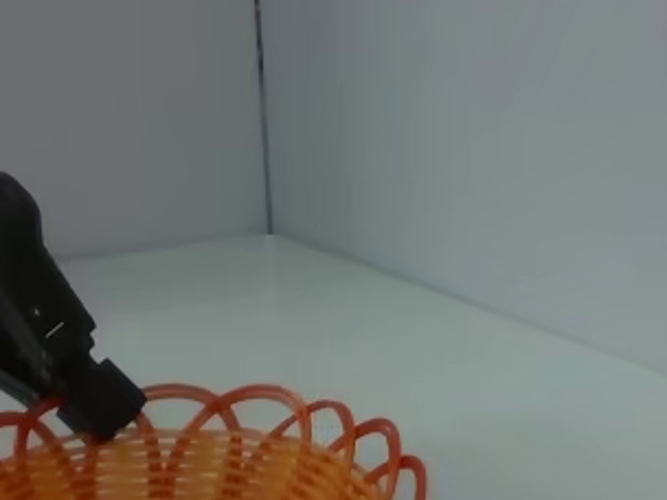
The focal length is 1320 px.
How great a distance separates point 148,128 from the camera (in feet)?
3.02

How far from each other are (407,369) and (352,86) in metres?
0.24

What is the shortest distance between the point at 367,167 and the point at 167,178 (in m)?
0.16

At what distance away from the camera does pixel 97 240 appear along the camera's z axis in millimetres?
917

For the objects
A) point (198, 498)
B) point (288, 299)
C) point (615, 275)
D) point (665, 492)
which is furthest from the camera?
point (288, 299)

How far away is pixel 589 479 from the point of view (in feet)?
1.72

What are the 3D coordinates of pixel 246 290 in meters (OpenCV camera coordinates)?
(-0.054, 0.025, 0.827)

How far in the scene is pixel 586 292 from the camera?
0.67 metres

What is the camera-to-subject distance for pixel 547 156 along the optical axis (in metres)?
0.69

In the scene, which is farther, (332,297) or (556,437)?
(332,297)

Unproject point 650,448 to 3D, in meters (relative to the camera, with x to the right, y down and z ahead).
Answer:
(0.134, 0.084, 0.554)

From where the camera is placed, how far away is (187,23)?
3.025 ft

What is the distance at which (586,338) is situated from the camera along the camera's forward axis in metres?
0.68

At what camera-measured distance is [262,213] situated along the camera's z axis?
3.213 ft

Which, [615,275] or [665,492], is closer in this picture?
[665,492]

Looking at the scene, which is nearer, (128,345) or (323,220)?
(128,345)

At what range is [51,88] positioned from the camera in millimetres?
882

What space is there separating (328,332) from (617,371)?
168 mm

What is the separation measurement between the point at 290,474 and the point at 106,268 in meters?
0.50

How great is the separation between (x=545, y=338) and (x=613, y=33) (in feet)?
0.55

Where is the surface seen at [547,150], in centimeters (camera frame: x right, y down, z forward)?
(11.0, -5.1, 68.5)

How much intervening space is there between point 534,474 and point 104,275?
0.42 meters

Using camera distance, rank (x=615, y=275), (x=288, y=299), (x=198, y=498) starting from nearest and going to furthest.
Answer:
(x=198, y=498), (x=615, y=275), (x=288, y=299)
